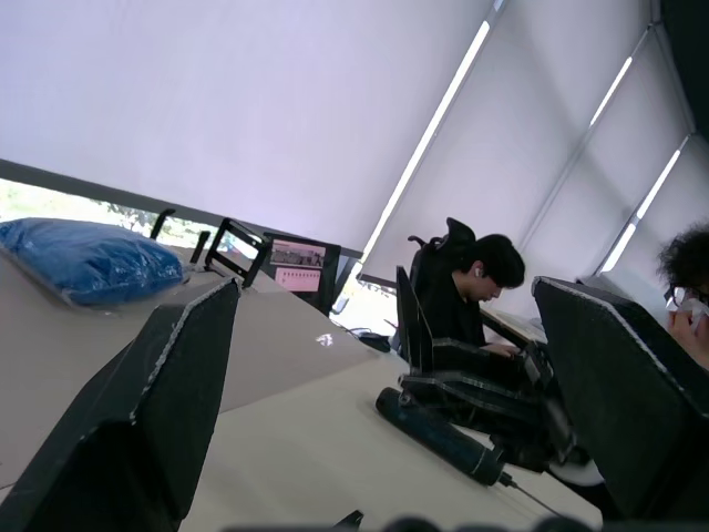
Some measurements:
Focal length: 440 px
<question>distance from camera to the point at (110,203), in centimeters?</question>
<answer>81 centimeters, roughly.</answer>
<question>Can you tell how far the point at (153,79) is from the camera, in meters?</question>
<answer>0.81 meters.</answer>
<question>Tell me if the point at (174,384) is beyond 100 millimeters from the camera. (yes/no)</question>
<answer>No</answer>
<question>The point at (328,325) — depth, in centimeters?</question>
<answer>81 centimeters.</answer>
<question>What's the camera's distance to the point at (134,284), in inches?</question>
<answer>Roughly 20 inches.</answer>
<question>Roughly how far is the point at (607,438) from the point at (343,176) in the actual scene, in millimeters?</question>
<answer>It comes to 1343 millimeters.</answer>
